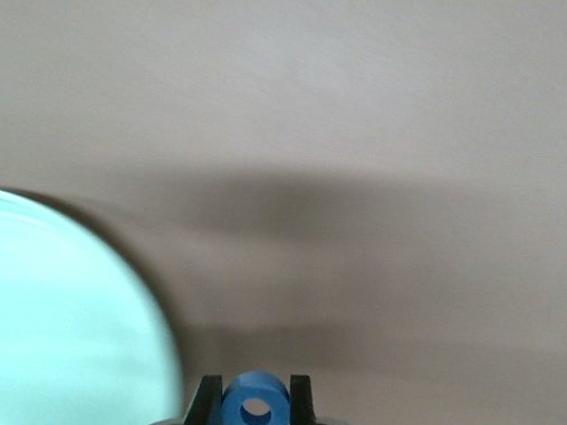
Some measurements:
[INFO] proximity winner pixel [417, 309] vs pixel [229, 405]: pixel [229, 405]
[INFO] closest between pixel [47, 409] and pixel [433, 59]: pixel [433, 59]
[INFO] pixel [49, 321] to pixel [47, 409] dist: 2 inches
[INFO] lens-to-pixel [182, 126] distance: 8 inches
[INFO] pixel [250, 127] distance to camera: 8 inches
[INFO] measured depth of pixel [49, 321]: 9 inches
